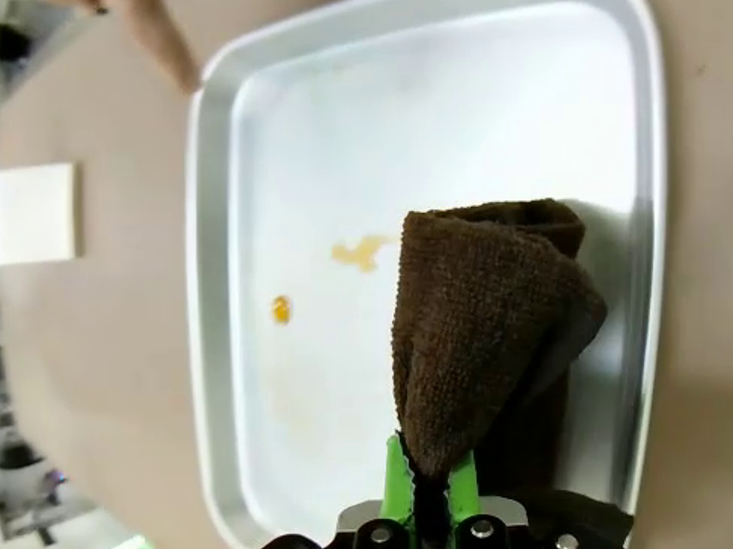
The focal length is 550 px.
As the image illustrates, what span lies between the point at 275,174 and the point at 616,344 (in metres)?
0.232

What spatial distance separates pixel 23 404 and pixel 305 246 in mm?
810

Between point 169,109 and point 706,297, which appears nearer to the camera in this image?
point 706,297

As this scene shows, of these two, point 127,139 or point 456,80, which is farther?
point 127,139

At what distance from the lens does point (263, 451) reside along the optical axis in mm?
380

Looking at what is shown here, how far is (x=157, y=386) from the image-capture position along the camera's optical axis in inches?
18.86

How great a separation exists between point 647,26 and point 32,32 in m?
4.051

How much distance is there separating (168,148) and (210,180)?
10.0cm

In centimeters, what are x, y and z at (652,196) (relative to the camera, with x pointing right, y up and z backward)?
(11.2, 3.2, -19.7)

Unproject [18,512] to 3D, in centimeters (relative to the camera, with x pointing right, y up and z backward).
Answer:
(-153.8, -99.3, -190.2)

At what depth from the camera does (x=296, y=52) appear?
12.78 inches

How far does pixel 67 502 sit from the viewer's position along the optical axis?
6.895 ft

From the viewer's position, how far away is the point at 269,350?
36.5cm

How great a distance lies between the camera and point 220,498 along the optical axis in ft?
1.254

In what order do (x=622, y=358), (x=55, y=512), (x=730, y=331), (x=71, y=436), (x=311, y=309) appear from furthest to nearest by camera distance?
(x=55, y=512) > (x=71, y=436) > (x=311, y=309) > (x=622, y=358) > (x=730, y=331)

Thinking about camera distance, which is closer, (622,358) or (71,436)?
(622,358)

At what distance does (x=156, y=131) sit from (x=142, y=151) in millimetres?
28

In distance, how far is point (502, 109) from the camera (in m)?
0.251

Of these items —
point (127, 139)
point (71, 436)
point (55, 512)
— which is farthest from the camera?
point (55, 512)

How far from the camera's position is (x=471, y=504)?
0.104 meters

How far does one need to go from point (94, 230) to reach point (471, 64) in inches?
17.91

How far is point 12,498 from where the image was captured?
1903 millimetres

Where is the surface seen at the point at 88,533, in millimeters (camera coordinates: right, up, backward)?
(-489, -433, -793)
